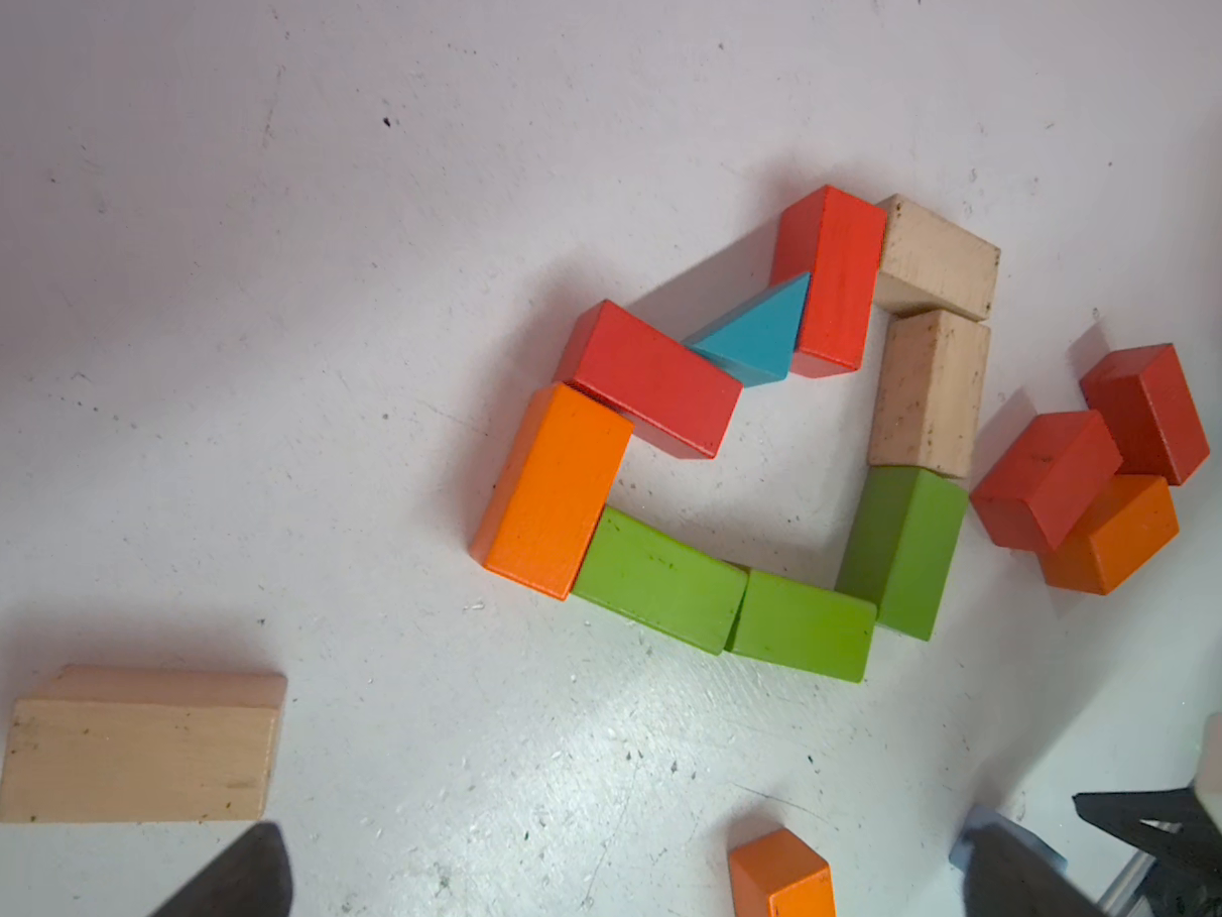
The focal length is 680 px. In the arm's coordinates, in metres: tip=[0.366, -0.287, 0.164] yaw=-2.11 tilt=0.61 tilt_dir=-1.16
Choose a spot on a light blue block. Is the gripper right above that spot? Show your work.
Light blue block: pixel (750, 341)
Spot straight below the gripper: (456, 646)
Gap right in the picture ≈ 0.096 m
Gap up in the picture ≈ 0.097 m
Picture right, in the arm's axes = (cos(yaw), sin(yaw)) = (cos(-2.11), sin(-2.11)) = (-0.513, -0.858)
Picture up, in the arm's axes = (-sin(yaw), cos(yaw)) = (0.858, -0.513)
Move = gap right × picture right + gap up × picture up = 0.096 × (-0.513, -0.858) + 0.097 × (0.858, -0.513) = (0.034, -0.132) m
Target = tip + move = (0.366, -0.287) + (0.034, -0.132) = (0.400, -0.419) m
Distance to move = √(0.034² + (-0.132)²) = 0.136 m
Lined up (within 0.02 m)? 0.136 ≥ 0.02, so no
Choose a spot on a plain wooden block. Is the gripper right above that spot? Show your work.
Plain wooden block: pixel (125, 744)
Spot straight below the gripper: (456, 646)
Gap right in the picture ≈ -0.087 m
Gap up in the picture ≈ -0.012 m
Picture right, in the arm's axes = (cos(yaw), sin(yaw)) = (cos(-2.11), sin(-2.11)) = (-0.513, -0.858)
Picture up, in the arm's axes = (-sin(yaw), cos(yaw)) = (0.858, -0.513)
Move = gap right × picture right + gap up × picture up = -0.087 × (-0.513, -0.858) + (-0.012) × (0.858, -0.513) = (0.034, 0.081) m
Target = tip + move = (0.366, -0.287) + (0.034, 0.081) = (0.400, -0.206) m
Distance to move = √(0.034² + 0.081²) = 0.088 m
Lined up (within 0.02 m)? 0.088 ≥ 0.02, so no
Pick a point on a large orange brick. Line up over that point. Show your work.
Large orange brick: pixel (784, 891)
Spot straight below the gripper: (456, 646)
Gap right in the picture ≈ 0.114 m
Gap up in the picture ≈ -0.089 m
Picture right, in the arm's axes = (cos(yaw), sin(yaw)) = (cos(-2.11), sin(-2.11)) = (-0.513, -0.858)
Picture up, in the arm's axes = (-sin(yaw), cos(yaw)) = (0.858, -0.513)
Move = gap right × picture right + gap up × picture up = 0.114 × (-0.513, -0.858) + (-0.089) × (0.858, -0.513) = (-0.135, -0.052) m
Target = tip + move = (0.366, -0.287) + (-0.135, -0.052) = (0.231, -0.339) m
Distance to move = √((-0.135)² + (-0.052)²) = 0.145 m
Lined up already (within 0.02 m)? 0.145 ≥ 0.02, so no
